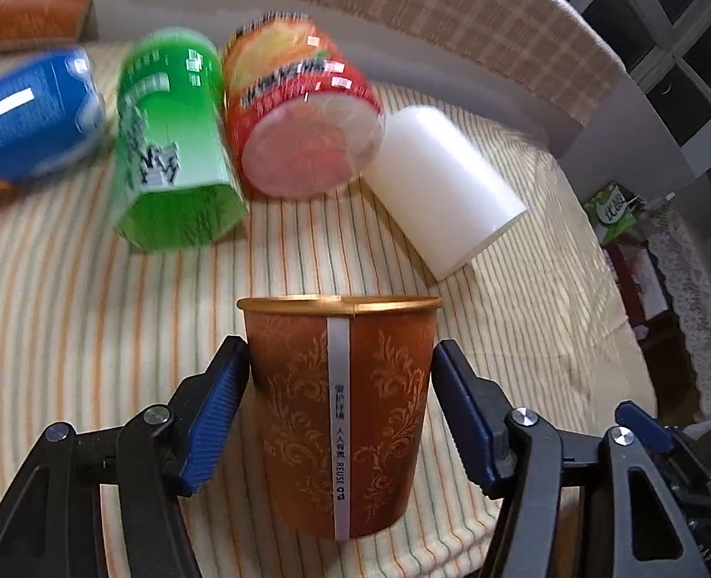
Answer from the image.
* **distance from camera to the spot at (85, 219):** 0.146 meters
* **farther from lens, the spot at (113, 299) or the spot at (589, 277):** the spot at (589, 277)
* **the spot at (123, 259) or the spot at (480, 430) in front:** the spot at (480, 430)
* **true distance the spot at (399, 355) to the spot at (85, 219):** 0.167 meters
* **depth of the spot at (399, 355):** 0.097 meters
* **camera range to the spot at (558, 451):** 0.066 meters
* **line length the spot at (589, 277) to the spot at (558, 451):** 0.353 meters
